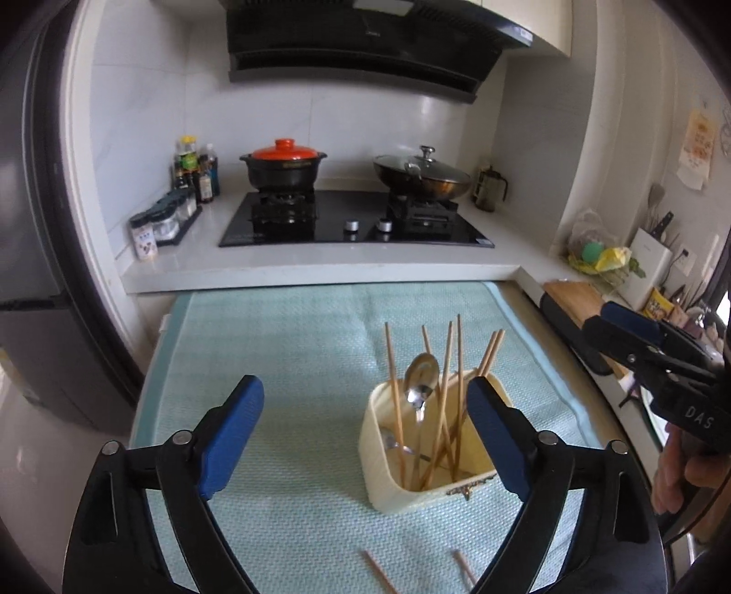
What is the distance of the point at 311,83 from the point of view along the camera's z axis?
762 mm

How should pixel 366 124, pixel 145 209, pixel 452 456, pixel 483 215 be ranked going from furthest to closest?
pixel 483 215
pixel 366 124
pixel 145 209
pixel 452 456

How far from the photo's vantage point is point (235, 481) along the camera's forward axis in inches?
10.98

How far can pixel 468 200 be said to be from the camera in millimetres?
1131

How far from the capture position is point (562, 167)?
0.68 metres

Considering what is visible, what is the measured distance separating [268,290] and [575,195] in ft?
3.13

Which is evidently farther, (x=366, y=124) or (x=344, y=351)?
(x=366, y=124)

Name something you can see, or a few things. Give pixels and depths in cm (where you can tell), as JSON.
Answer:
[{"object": "white counter", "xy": [320, 270], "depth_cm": 58.3}, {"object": "light green mat", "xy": [283, 347], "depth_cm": 46.9}, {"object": "wok", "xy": [423, 176], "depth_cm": 67.2}, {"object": "cream utensil holder", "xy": [389, 462]}, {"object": "metal spoon", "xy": [423, 373], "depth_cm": 27.3}, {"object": "orange-lidded pot", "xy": [283, 165], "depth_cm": 64.2}]

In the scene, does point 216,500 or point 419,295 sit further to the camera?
point 419,295

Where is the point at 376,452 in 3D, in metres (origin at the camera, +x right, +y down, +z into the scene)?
(0.013, 0.147, 0.249)

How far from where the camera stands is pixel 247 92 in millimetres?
727

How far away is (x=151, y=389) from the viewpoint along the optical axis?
1.158 feet

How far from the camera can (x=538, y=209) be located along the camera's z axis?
32.63 inches

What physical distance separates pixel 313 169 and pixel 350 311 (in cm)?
42.9

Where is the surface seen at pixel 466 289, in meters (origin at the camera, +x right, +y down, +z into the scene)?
(0.254, -0.034, 0.660)

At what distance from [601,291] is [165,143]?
4.714 feet

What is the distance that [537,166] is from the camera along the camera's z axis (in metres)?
0.79

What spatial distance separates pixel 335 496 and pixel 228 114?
1.12 metres
